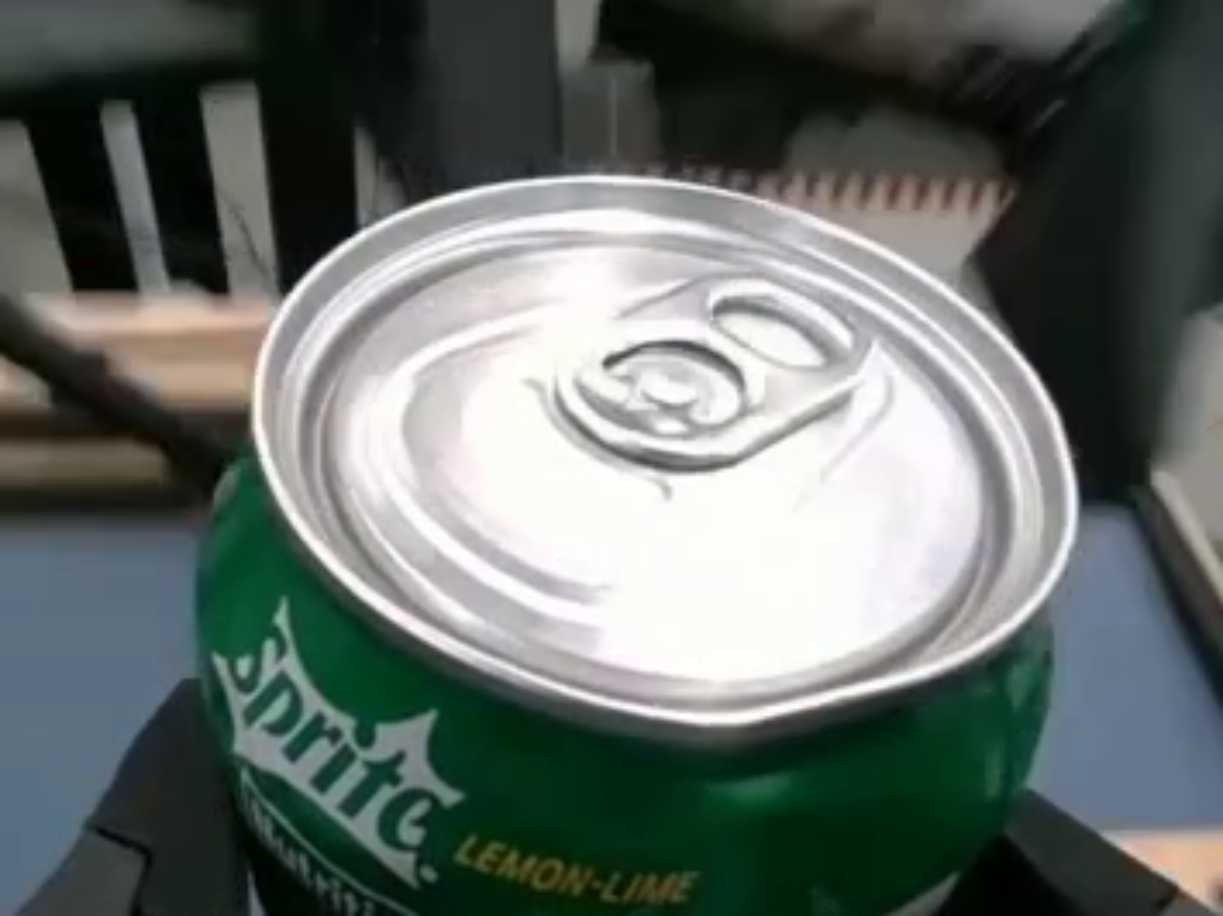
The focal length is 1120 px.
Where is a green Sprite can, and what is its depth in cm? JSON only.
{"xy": [639, 535], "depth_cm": 7.1}
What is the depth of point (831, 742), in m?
0.067
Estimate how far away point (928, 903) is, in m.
0.076
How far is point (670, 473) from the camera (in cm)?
7.4
